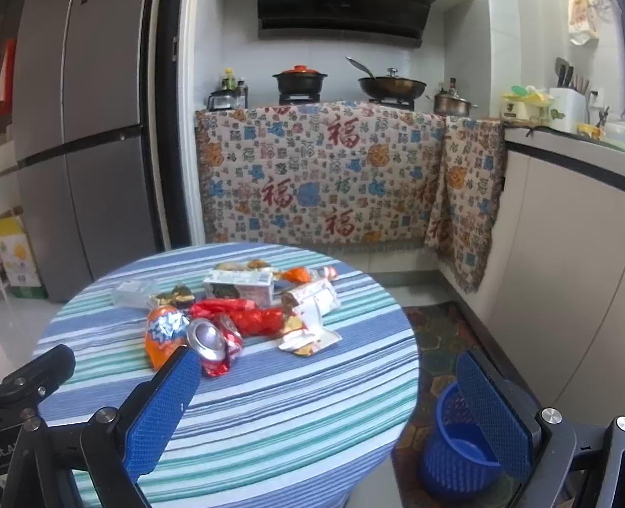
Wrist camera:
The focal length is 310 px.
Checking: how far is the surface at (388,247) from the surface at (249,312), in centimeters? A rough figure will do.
97 cm.
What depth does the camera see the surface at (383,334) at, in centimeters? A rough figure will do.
45 cm.
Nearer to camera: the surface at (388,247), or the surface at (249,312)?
The surface at (249,312).
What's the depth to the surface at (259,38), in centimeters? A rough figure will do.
133 cm.
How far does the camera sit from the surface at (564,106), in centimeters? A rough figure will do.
81 cm.
